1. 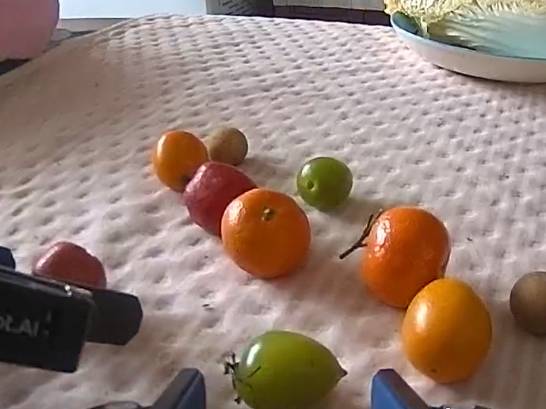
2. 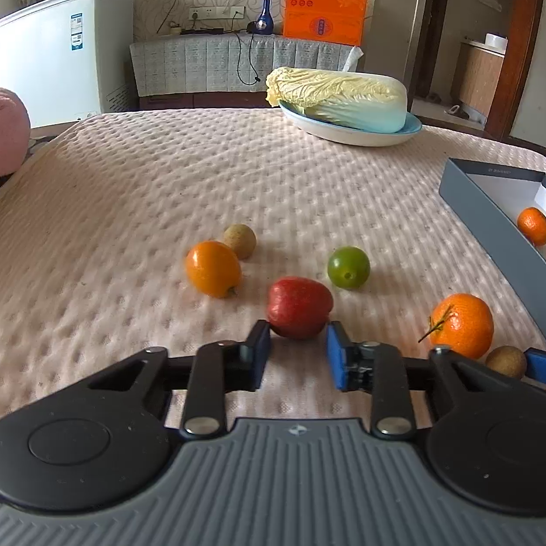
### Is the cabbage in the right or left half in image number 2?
right

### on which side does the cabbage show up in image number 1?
right

